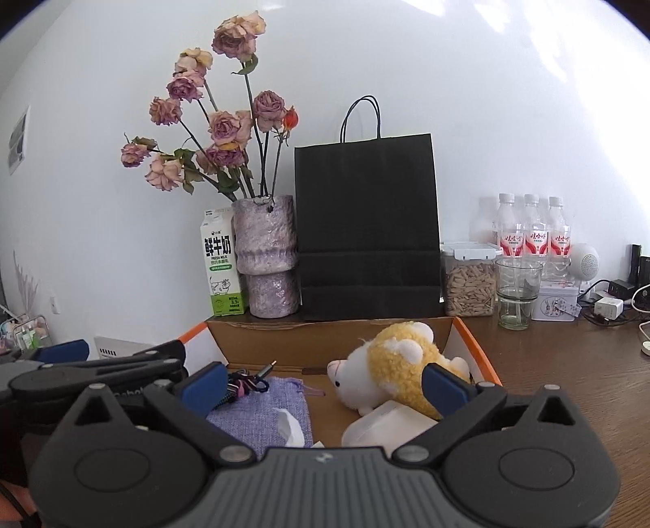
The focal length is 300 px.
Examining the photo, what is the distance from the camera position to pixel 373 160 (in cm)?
48.5

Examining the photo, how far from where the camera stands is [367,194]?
501 millimetres

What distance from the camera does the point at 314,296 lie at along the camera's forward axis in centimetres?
56.3

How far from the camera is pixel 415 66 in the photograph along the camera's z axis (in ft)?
1.591

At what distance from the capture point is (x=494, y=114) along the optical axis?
0.476 meters

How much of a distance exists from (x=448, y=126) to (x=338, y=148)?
0.242 m

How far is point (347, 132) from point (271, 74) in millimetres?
246

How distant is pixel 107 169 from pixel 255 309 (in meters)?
0.732

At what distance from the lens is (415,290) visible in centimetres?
51.3

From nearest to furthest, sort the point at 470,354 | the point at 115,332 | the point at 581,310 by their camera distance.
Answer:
the point at 470,354 < the point at 581,310 < the point at 115,332

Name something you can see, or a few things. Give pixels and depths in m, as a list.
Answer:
- orange-edged cardboard box (469,339): 0.274 m

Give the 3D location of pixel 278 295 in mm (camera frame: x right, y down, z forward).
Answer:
(-93, 4, 601)

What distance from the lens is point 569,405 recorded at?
6.3 cm

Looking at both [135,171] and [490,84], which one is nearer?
[490,84]

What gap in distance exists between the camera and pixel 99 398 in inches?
2.67

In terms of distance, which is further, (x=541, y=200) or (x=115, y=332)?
(x=115, y=332)

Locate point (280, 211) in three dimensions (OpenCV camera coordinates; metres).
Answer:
(-0.085, -0.154, 0.551)

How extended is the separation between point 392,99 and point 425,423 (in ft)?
1.949
